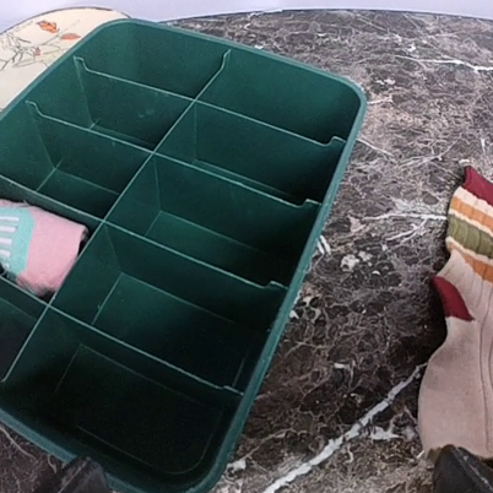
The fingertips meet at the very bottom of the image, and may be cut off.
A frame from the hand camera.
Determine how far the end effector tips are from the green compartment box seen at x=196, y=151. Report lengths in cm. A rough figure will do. approx. 29cm
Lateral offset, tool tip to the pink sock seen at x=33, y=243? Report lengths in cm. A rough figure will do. left 14cm
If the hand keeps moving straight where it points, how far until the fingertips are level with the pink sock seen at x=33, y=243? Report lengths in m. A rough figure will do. approx. 0.15m
